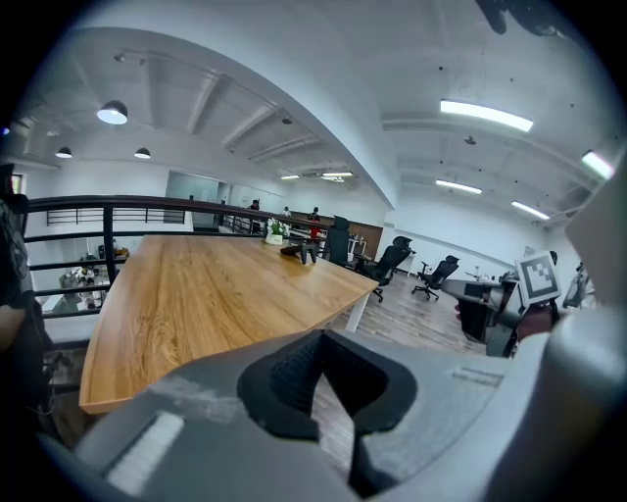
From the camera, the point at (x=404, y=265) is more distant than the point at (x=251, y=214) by 3.37 meters.
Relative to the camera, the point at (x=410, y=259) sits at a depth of 4.40 meters.
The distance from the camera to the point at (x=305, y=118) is 1.27 meters.
